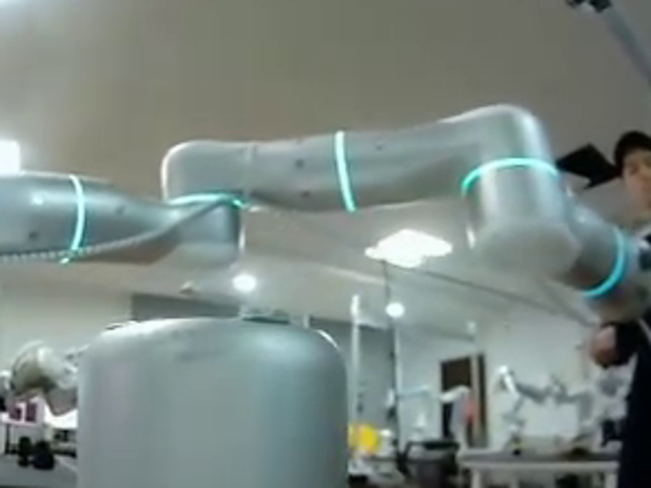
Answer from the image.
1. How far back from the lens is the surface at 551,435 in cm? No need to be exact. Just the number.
343
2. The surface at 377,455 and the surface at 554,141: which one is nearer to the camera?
surface at 554,141
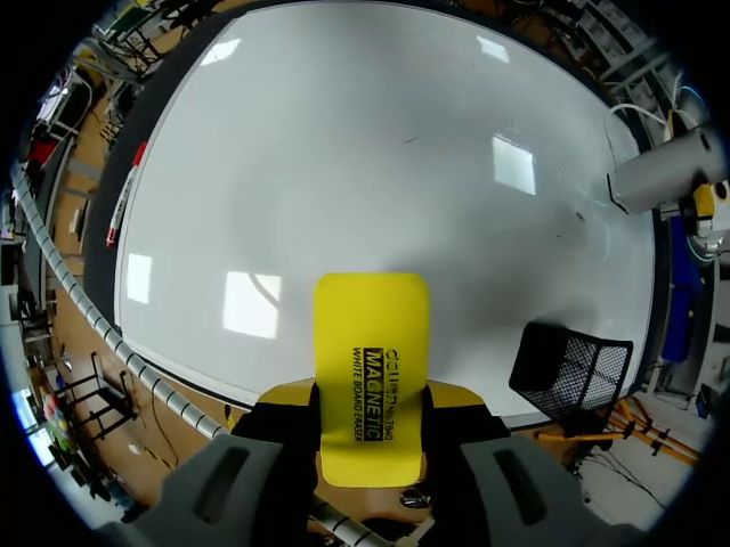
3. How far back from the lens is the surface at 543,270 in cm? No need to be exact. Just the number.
20
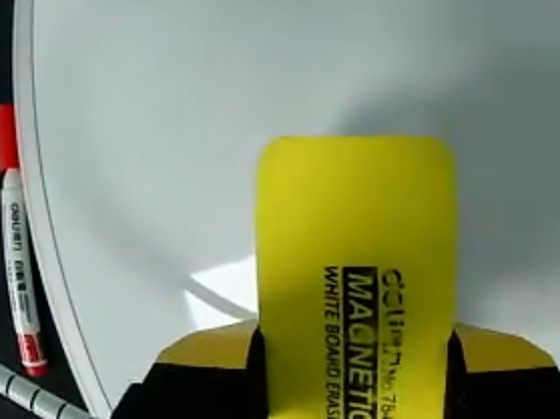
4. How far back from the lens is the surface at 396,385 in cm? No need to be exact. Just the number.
10
